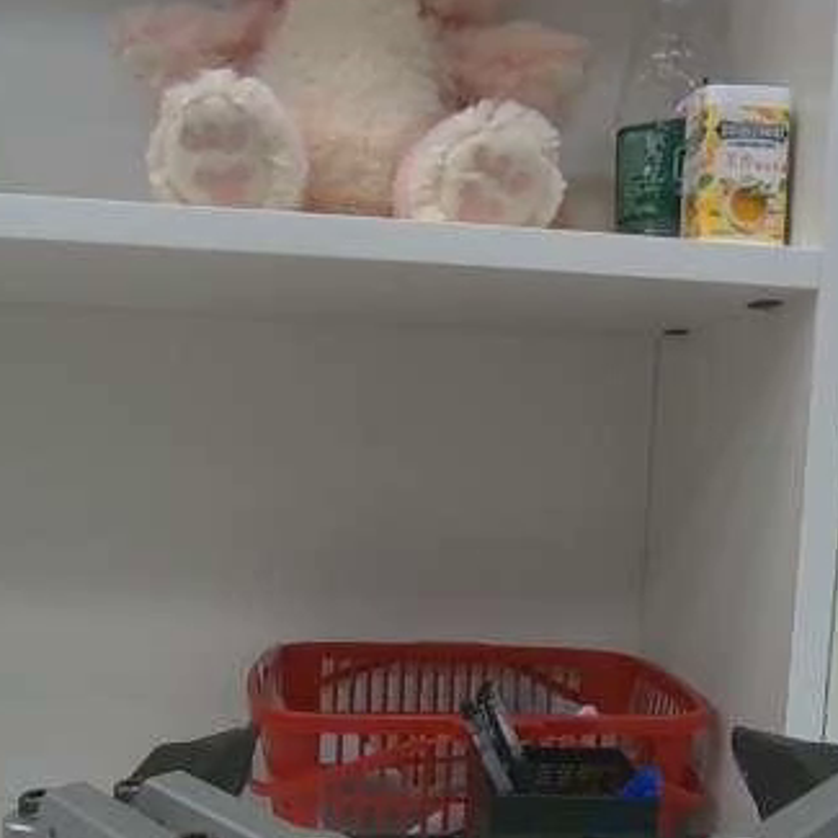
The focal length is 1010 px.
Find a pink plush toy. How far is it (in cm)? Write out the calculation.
Pixel: (364, 83)
Endpoints: (119, 36), (583, 60)
Span in the image = sqrt((583 - 119)^2 + (60 - 36)^2) = 465 px
Real span ≈ 24.5 cm
Distance from the camera = focal length * real span / span in the image = 1010 * 24.5 / 465 = 53.2 cm
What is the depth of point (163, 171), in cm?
44.2
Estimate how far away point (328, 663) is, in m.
0.664
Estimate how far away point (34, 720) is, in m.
0.670
